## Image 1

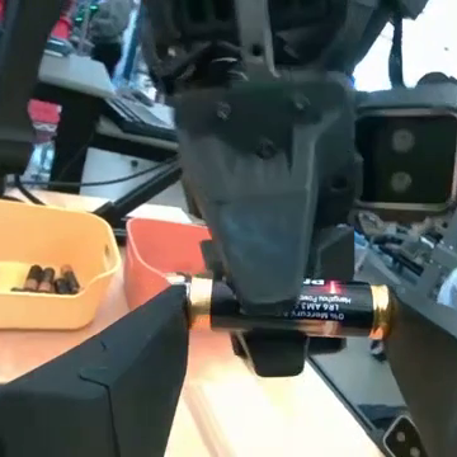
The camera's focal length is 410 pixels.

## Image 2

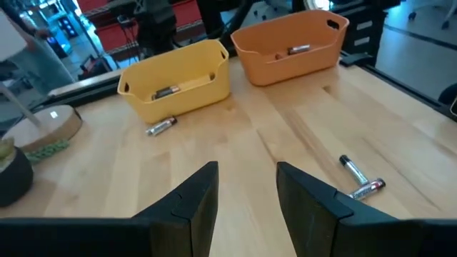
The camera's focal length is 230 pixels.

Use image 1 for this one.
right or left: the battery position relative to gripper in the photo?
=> right
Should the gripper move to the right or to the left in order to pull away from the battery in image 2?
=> left
